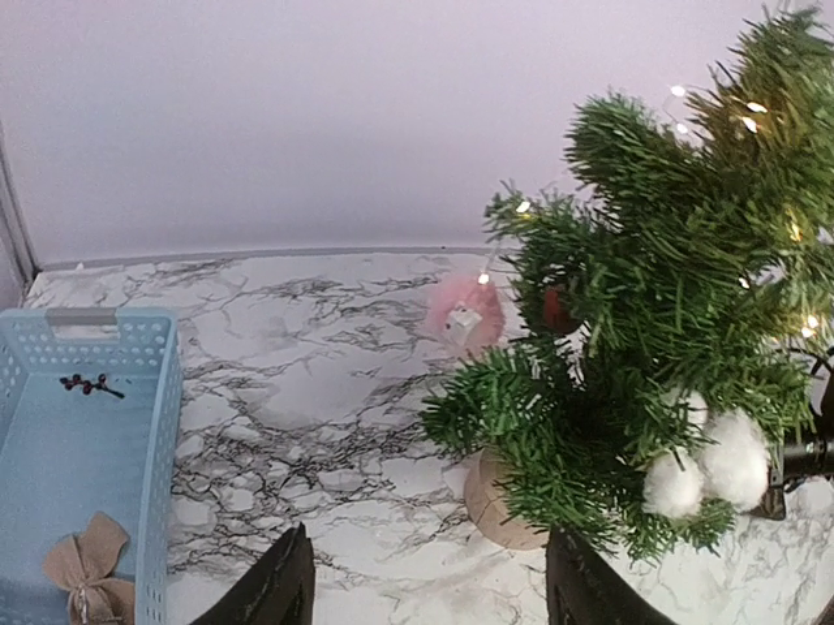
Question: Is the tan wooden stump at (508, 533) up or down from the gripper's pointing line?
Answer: down

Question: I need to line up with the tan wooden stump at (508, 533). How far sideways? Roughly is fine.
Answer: right 0.07 metres

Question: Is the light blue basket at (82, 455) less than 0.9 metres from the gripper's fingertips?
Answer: yes

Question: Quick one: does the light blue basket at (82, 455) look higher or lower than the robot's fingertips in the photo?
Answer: higher

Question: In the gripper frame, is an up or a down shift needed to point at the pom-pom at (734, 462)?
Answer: down

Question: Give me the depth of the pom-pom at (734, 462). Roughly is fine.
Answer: 0.17 metres

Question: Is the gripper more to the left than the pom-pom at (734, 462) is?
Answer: yes

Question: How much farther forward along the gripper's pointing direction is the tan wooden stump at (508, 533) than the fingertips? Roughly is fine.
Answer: 0.17 metres

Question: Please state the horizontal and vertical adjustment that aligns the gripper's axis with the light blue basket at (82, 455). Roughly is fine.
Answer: left 0.31 metres and down 0.15 metres

